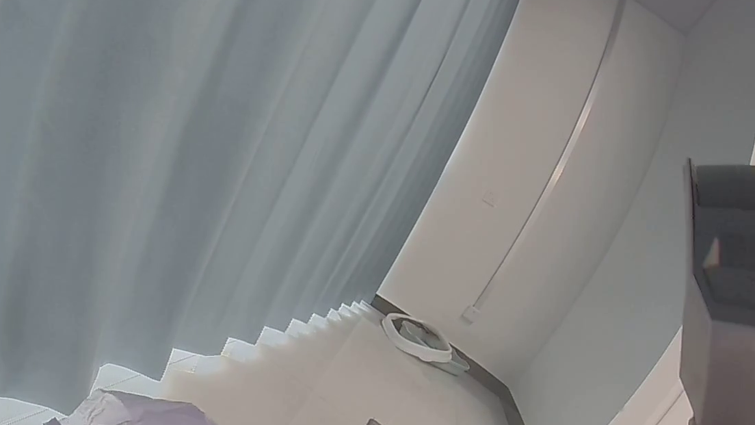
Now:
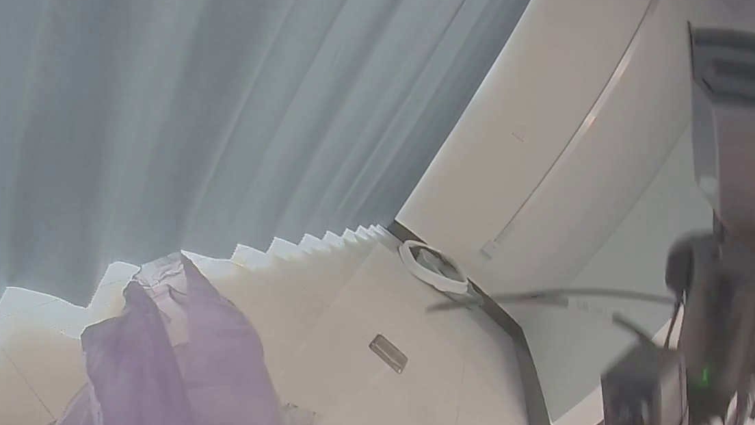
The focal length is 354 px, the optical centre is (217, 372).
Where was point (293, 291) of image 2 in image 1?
[284, 380]
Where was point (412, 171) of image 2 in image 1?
[390, 247]
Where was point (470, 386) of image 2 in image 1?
out of view
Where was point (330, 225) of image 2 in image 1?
[315, 308]
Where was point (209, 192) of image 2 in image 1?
[199, 292]
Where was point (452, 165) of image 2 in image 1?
[428, 236]
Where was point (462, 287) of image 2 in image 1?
[447, 355]
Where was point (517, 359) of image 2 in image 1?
[507, 419]
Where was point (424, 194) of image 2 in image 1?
[403, 264]
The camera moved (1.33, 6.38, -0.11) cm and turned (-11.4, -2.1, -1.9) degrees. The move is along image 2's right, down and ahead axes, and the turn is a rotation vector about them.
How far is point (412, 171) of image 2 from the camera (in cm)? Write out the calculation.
Same point in image 1: (390, 247)
Lens distortion: too large to triangulate
Estimated depth ≈ 140.2 cm
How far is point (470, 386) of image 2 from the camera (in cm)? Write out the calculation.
Same point in image 1: out of view, so can't triangulate
Estimated depth ≈ 104.3 cm
